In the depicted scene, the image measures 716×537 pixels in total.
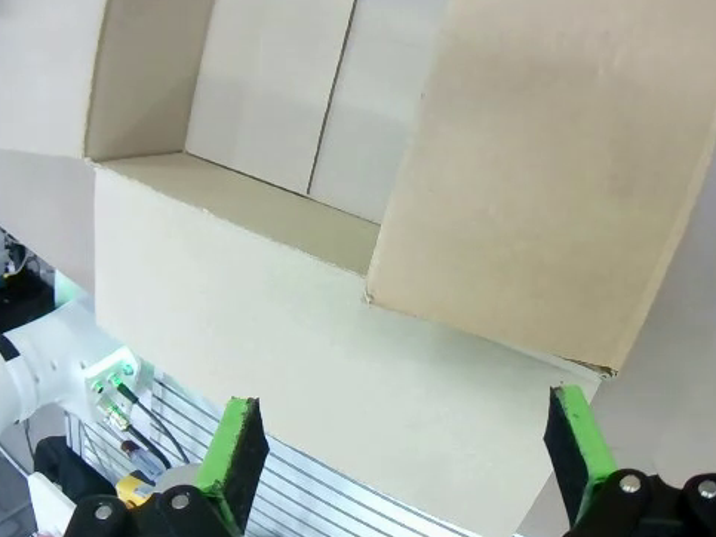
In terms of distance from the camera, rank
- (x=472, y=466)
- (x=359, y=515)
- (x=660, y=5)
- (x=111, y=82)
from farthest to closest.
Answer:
(x=359, y=515) → (x=111, y=82) → (x=472, y=466) → (x=660, y=5)

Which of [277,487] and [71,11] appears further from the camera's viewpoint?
[277,487]

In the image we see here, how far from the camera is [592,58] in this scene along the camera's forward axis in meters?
0.176

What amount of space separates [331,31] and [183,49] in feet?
0.388

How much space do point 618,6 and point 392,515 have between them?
60.4cm

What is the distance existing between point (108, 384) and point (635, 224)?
26.85 inches

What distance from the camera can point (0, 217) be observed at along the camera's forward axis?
58.6 cm

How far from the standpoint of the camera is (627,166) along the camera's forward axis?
0.189m

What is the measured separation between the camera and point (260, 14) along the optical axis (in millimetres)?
361

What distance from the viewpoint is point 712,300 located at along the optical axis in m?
0.285

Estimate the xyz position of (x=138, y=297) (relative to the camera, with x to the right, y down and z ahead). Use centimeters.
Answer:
(-15.4, 2.1, 35.4)

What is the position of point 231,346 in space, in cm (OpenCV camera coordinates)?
(-7.9, 4.9, 32.6)

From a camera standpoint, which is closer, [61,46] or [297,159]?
[61,46]

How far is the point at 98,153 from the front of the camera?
0.344m

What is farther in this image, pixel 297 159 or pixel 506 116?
pixel 297 159

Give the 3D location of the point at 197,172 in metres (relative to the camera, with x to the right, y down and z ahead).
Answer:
(-0.118, -0.069, 0.377)

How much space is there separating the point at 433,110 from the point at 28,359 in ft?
1.976

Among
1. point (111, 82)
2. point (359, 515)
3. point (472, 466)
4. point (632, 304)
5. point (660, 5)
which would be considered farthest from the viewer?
point (359, 515)

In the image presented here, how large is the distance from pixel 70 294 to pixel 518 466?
696mm

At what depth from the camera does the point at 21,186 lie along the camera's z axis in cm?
54.7

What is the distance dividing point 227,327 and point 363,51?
200 mm

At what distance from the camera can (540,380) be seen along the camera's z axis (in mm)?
247

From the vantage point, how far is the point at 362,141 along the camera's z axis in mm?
354
